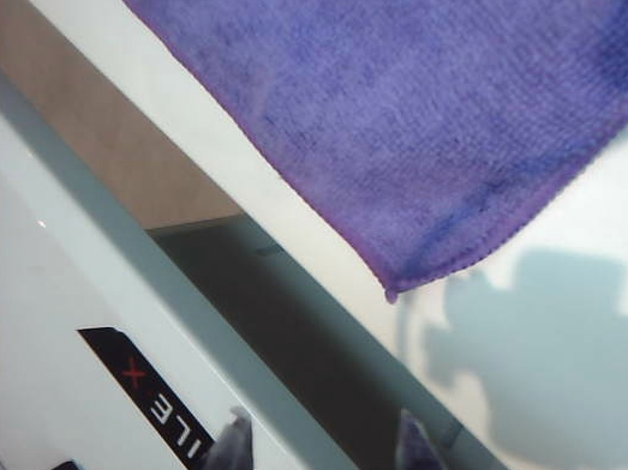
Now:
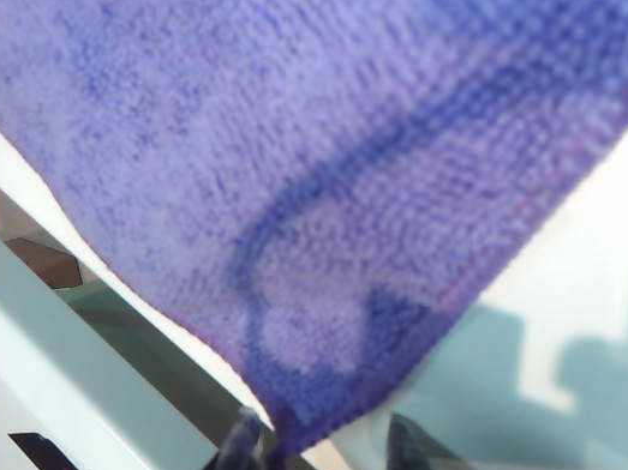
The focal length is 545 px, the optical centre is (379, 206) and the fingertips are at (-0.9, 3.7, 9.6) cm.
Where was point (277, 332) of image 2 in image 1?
[404, 228]
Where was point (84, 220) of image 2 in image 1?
[276, 141]
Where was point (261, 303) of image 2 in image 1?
[399, 204]
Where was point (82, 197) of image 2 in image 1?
[275, 125]
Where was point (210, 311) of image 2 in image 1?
[357, 208]
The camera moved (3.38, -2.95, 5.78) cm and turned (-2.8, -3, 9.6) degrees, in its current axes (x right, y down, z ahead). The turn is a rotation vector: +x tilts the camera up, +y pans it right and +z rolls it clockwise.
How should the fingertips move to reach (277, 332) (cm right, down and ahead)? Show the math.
Same point in image 1: (404, 228)
Lens distortion: small
Without the rotation = (404, 228) rotated by (2.8, 3, -9.6) degrees = (434, 195)
Parallax in x = 434 - 277 = 157 px
Pixels from centre = 434 - 379 = 55 px
Depth = (focal length * move right - pixels from centre * move ahead) / parallax = (545 * 3.38 - 55 * 5.78) / 157 = (1842.1 - 317.9) / 157 = 1524.2 / 157 = 9.7 cm
Right of the camera = (x - centre x) * depth / focal length = (277 - 379) * 9.7 / 545 = -1.8 cm
Down from the camera = (y - centre y) * depth / focal length = (332 - 206) * 9.7 / 545 = 2.2 cm
Offset = (right, down, depth) - fingertips = (-1.8, 2.2, 9.7) - (-0.9, 3.7, 9.6) = (-0.9, -1.5, 0.1) cm
Between the fingers? maybe
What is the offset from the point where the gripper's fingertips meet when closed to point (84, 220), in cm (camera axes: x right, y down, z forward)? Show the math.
Same point in image 1: (276, 141)
Lens distortion: small
Without the rotation = (276, 141) rotated by (2.8, 3, -9.6) degrees = (293, 130)
Parallax in x = 293 - 84 = 209 px
Pixels from centre = 293 - 379 = -86 px
Depth = (focal length * move right - pixels from centre * move ahead) / parallax = (545 * 3.38 - (-86) * 5.78) / 209 = (1842.1 - (-497.08)) / 209 = 2339.18 / 209 = 11.2 cm
Right of the camera = (x - centre x) * depth / focal length = (84 - 379) * 11.2 / 545 = -6.1 cm
Down from the camera = (y - centre y) * depth / focal length = (220 - 206) * 11.2 / 545 = 0.3 cm
Offset = (right, down, depth) - fingertips = (-6.1, 0.3, 11.2) - (-0.9, 3.7, 9.6) = (-5.2, -3.4, 1.6) cm
Between the fingers? no
